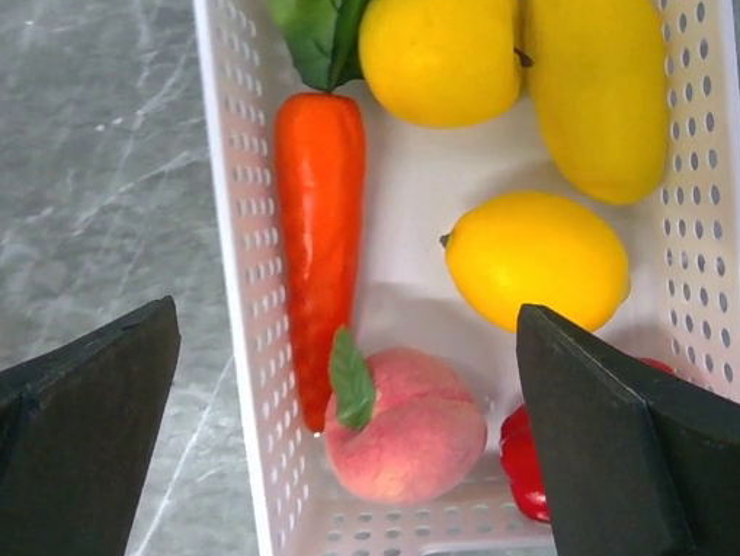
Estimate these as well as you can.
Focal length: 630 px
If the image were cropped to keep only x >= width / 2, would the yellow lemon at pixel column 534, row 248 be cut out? No
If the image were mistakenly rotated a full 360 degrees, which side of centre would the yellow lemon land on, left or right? Right
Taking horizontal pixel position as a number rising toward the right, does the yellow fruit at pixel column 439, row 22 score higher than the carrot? Yes
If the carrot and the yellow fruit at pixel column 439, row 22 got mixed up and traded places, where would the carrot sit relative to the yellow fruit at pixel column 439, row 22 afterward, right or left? Right
